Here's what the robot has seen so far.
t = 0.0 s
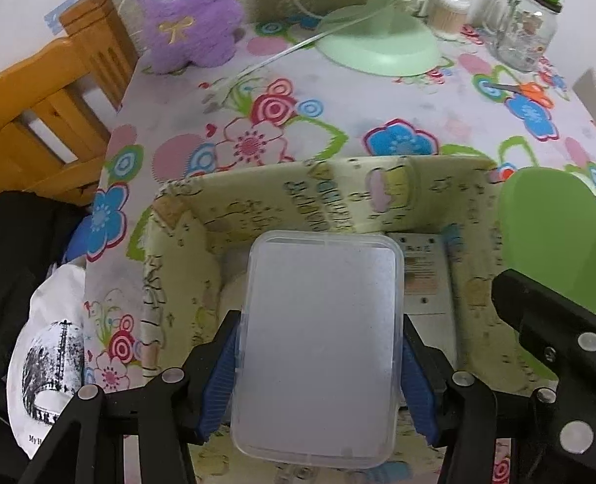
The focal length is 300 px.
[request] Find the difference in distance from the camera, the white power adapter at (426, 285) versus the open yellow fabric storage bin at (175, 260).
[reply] 1.4 inches
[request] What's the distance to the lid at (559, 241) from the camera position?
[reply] 3.4 inches
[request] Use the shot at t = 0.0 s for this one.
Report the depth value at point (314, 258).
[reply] 4.2 inches
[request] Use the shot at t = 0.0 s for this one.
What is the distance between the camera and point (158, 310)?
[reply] 5.2 inches
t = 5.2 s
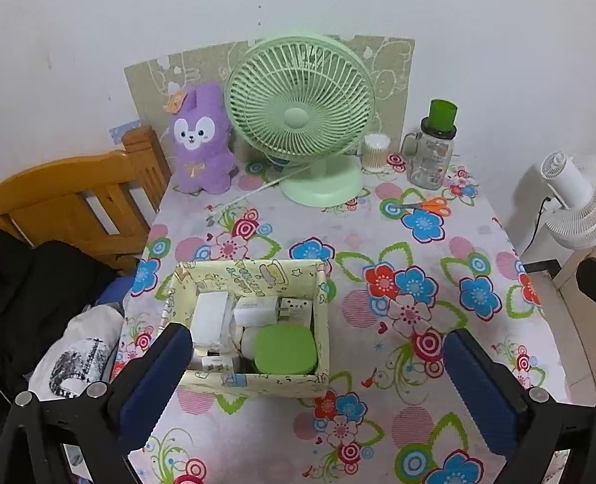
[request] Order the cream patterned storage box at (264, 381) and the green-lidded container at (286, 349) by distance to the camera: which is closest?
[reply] the cream patterned storage box
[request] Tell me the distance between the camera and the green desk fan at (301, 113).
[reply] 15.0 inches
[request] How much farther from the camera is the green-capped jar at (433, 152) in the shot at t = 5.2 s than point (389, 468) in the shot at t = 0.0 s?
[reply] 16.6 inches
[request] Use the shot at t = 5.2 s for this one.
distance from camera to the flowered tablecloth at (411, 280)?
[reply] 17.9 inches
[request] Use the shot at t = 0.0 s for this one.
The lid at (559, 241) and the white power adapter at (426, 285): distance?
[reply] 4.3 inches
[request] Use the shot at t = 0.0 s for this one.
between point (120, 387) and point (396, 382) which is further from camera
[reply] point (120, 387)
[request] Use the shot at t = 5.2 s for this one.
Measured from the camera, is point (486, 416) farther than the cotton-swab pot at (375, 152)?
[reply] no
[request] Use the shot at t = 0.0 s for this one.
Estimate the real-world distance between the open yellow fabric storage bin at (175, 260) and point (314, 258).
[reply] 3.4 inches
